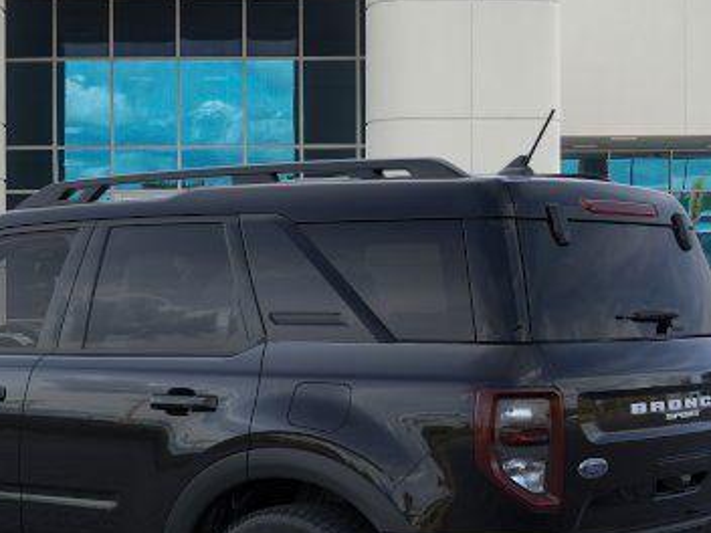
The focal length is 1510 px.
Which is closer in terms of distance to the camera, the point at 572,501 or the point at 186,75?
the point at 572,501

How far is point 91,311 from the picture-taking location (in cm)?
547

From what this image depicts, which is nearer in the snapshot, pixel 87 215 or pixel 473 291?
pixel 473 291

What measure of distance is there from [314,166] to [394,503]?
1430 mm

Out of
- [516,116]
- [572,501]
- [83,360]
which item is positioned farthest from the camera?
[516,116]

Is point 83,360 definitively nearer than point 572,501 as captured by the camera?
No

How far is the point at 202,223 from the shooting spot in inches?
209

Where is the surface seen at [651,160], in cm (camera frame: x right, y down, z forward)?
(616, -221, 3197)

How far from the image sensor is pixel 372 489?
4620mm

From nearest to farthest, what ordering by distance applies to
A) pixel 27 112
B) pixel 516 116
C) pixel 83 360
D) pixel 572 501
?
pixel 572 501
pixel 83 360
pixel 516 116
pixel 27 112

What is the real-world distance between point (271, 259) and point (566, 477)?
4.17 feet

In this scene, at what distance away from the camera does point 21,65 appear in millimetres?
25262

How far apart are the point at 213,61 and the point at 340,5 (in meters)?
2.38

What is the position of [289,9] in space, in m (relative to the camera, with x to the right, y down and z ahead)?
(-1.12, -4.38, 25.68)

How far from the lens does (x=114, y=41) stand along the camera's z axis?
2537 centimetres

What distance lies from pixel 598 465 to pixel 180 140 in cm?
2124

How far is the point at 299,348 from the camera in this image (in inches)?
193

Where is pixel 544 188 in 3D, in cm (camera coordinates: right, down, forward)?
(60, -25, 483)

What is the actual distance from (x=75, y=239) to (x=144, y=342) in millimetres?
575

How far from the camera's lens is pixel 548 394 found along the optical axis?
14.6ft

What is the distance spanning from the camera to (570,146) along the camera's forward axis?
28624 mm

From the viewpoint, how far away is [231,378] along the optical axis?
499 centimetres

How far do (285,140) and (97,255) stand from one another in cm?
2015
